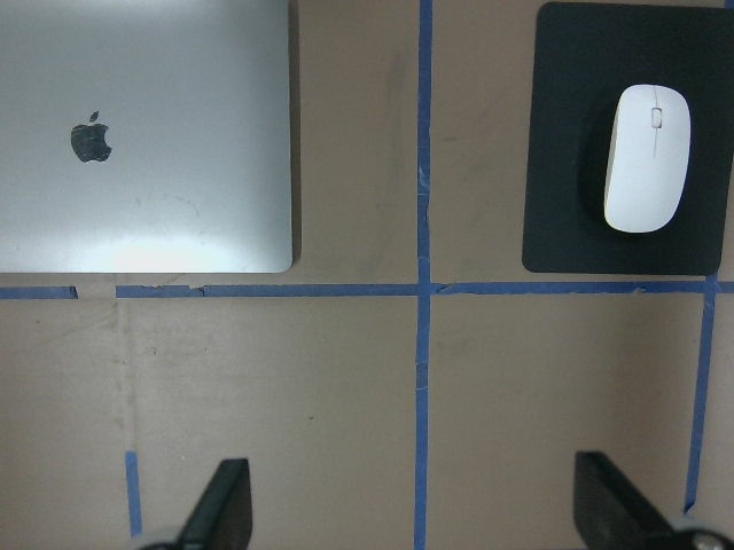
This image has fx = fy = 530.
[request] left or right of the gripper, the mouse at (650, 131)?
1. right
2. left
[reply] 1. right
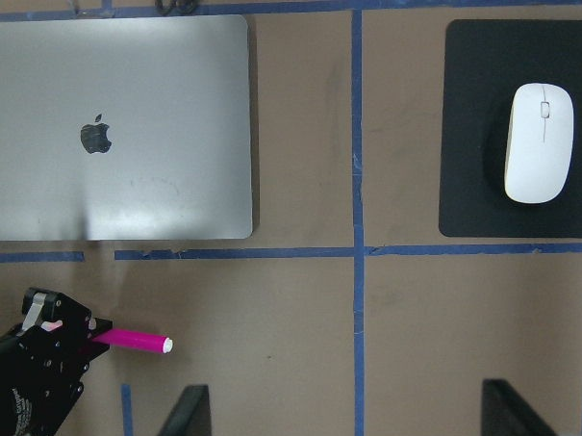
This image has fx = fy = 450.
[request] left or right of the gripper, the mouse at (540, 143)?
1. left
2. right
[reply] 2. right
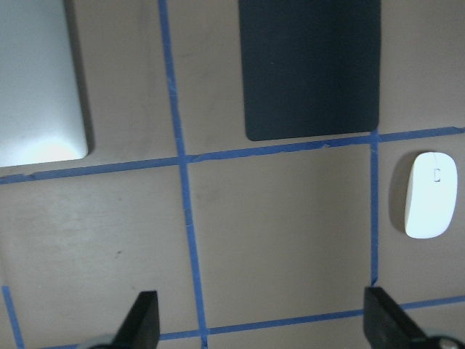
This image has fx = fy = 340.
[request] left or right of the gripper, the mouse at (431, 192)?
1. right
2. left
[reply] 1. right
